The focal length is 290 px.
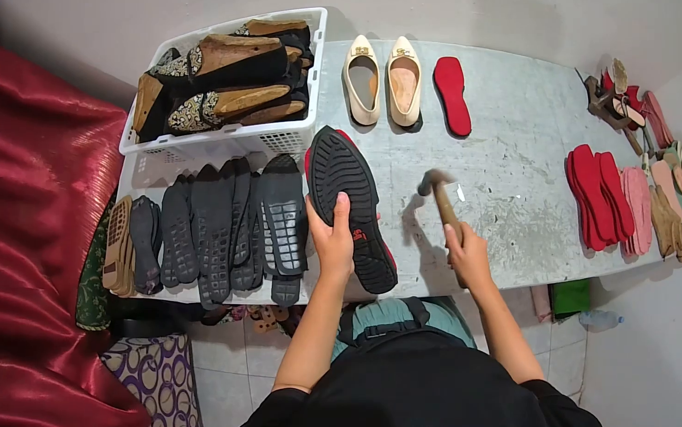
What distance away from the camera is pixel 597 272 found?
1.582 feet

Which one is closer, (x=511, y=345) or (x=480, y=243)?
(x=511, y=345)

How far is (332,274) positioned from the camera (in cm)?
36.8

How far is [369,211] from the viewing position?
373 millimetres

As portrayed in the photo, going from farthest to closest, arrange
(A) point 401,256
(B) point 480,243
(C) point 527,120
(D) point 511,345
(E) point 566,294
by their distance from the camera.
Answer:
(E) point 566,294 → (C) point 527,120 → (A) point 401,256 → (B) point 480,243 → (D) point 511,345

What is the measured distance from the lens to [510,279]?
20.24 inches

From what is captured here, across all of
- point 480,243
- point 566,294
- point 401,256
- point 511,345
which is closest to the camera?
point 511,345

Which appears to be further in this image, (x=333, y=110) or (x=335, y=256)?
(x=333, y=110)

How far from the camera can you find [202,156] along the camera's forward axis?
0.633 metres

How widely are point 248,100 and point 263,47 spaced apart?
0.092m

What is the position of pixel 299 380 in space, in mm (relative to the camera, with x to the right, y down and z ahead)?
(-61, 226, 338)

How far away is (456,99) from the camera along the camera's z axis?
59.9 centimetres

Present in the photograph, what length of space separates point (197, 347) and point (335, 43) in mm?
1465

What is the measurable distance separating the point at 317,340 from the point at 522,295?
4.075 ft

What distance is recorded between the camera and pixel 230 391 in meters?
1.185

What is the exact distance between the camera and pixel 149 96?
44.8 cm

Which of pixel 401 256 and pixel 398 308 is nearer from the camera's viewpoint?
pixel 398 308

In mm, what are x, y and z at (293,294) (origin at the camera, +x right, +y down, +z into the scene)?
(-94, 158, 540)

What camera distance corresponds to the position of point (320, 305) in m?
0.364

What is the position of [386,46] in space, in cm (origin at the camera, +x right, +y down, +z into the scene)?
(11.9, -47.3, 69.6)

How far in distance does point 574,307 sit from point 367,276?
4.814 feet

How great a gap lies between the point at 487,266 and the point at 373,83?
1.575ft

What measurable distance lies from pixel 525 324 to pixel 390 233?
1180 millimetres
